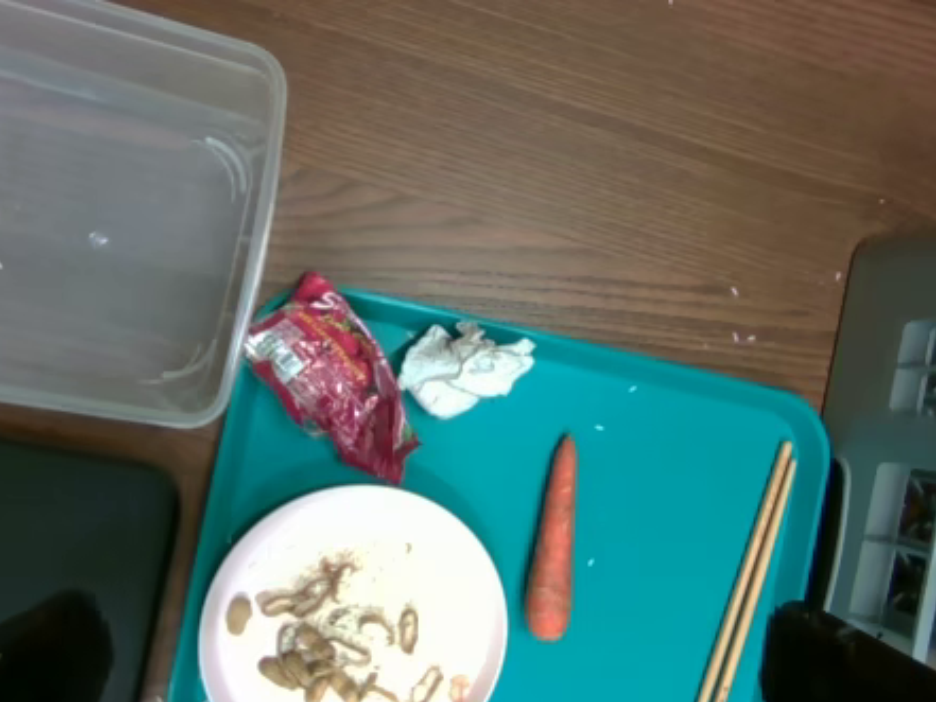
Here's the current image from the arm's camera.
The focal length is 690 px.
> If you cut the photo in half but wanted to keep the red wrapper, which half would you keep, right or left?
Left.
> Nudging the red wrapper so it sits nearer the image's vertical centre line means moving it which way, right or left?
Right.
